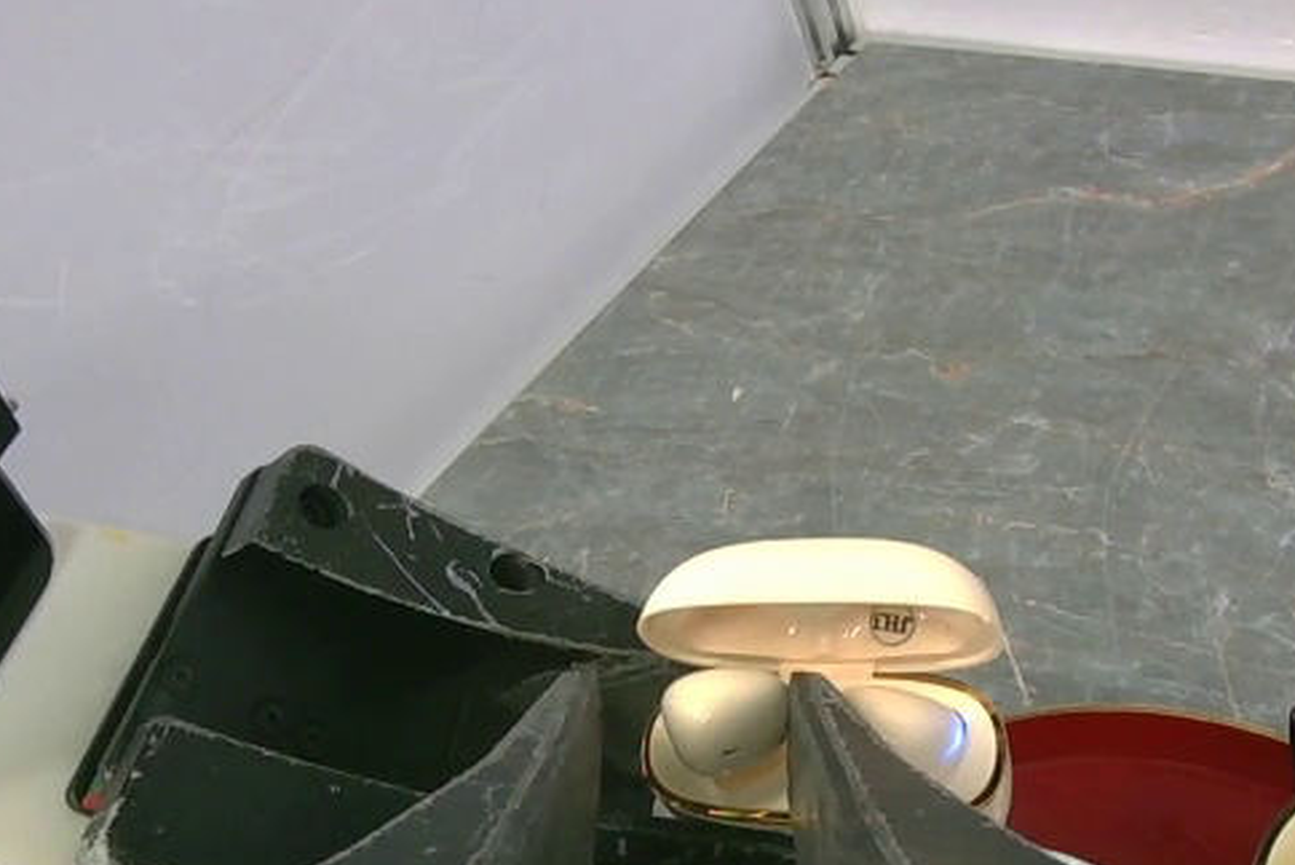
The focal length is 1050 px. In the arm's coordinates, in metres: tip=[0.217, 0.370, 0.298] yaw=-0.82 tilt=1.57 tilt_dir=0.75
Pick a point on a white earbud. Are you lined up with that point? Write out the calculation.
White earbud: pixel (723, 713)
Where the gripper would land if lowered straight down: (702, 709)
Error right in the image ≈ 0.003 m
Error up in the image ≈ -0.001 m
Image right, in the arm's axes = (cos(yaw), sin(yaw)) = (cos(-0.82), sin(-0.82)) = (0.682, -0.731)
Image up, in the arm's axes = (-sin(yaw), cos(yaw)) = (0.731, 0.682)
Move = error right × image right + error up × image up = 0.003 × (0.682, -0.731) + (-0.001) × (0.731, 0.682) = (0.001, -0.003) m
New position = tip + move = (0.217, 0.370) + (0.001, -0.003) = (0.218, 0.367) m
Length of the move = √(0.001² + (-0.003)²) = 0.003 m
Lined up (within 0.02 m)? 0.003 < 0.02, so yes
